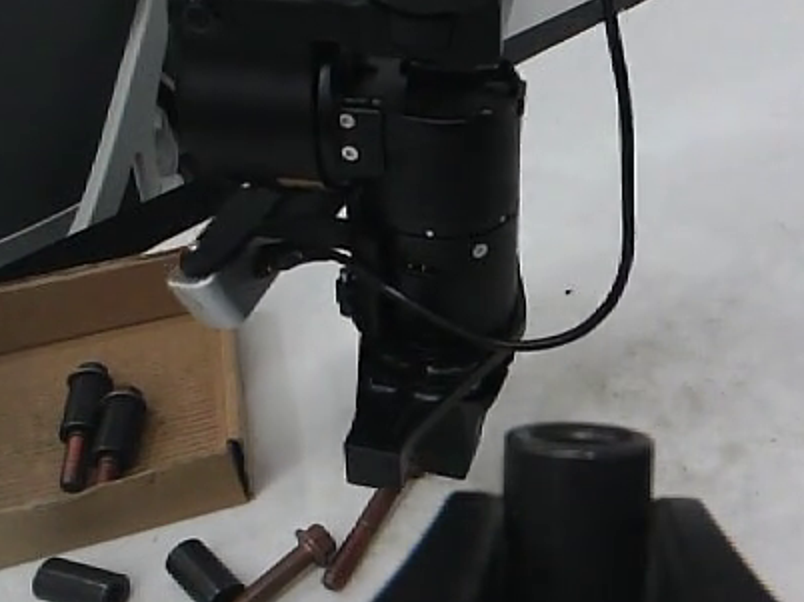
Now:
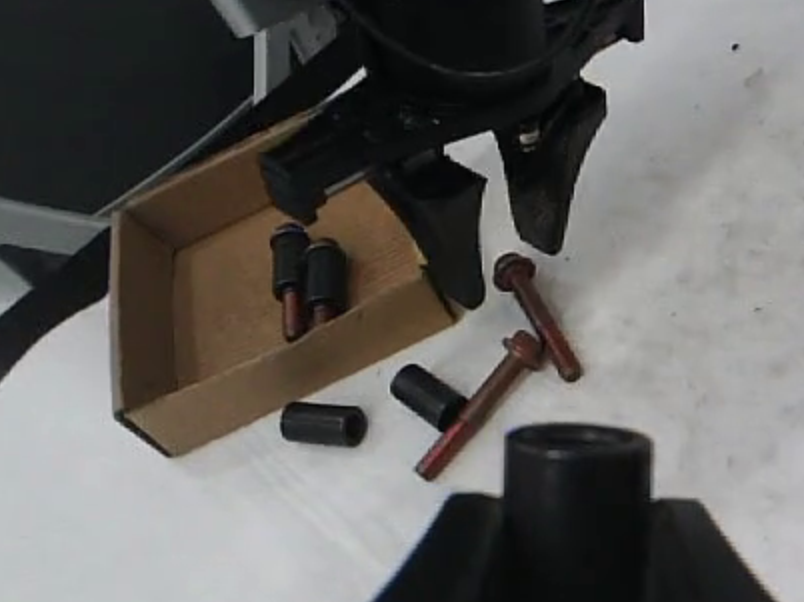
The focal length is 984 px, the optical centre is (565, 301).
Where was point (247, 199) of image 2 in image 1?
[55, 325]
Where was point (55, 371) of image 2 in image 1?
out of view
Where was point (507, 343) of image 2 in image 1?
[299, 534]
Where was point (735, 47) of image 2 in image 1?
[568, 292]
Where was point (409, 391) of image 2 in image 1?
[184, 567]
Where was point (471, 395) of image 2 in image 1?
[249, 583]
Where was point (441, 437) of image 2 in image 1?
out of view
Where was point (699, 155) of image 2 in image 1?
[518, 383]
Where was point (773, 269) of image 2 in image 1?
hidden
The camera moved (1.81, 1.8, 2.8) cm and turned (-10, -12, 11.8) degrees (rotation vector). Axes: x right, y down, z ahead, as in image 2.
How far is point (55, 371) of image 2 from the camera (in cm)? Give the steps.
Match in image 1: out of view, so can't triangulate
Depth by eye ≈ 53.0 cm
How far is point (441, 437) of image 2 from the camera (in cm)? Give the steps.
Match in image 1: out of view, so can't triangulate
Depth by eye ≈ 41.8 cm
